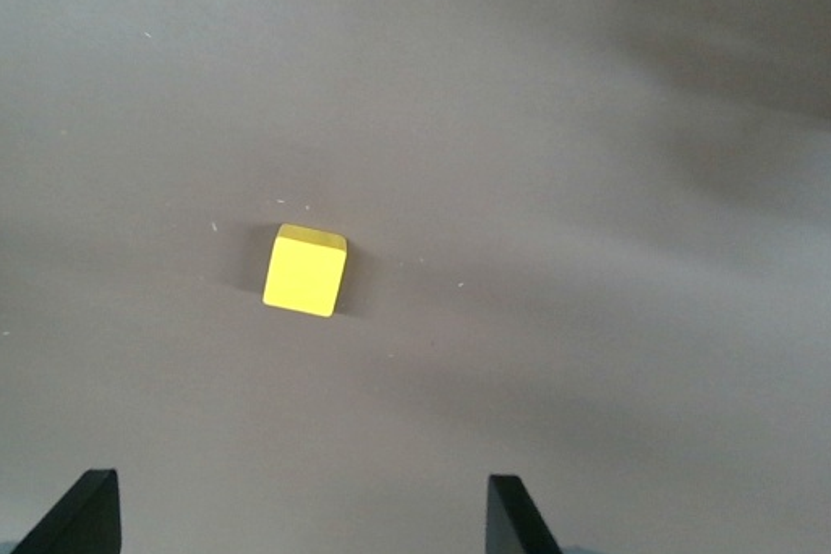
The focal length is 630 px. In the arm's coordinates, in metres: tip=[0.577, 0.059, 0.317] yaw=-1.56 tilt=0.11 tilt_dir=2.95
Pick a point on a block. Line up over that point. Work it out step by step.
Block: at (306, 271)
Spot straight below the gripper: (339, 261)
Error right in the picture ≈ -0.022 m
Error up in the picture ≈ -0.007 m
Picture right, in the arm's axes = (cos(yaw), sin(yaw)) = (cos(-1.56), sin(-1.56)) = (0.011, -1.000)
Picture up, in the arm's axes = (-sin(yaw), cos(yaw)) = (1.000, 0.011)
Move = error right · picture right + error up · picture up = -0.022 · (0.011, -1.000) + (-0.007) · (1.000, 0.011) = (-0.007, 0.022) m
Goal = tip + move = (0.577, 0.059) + (-0.007, 0.022) = (0.570, 0.081) m
Length of the move = √((-0.007)² + 0.022²) = 0.023 m
Lined up before the move (within 0.02 m)? 0.023 ≥ 0.02, so no
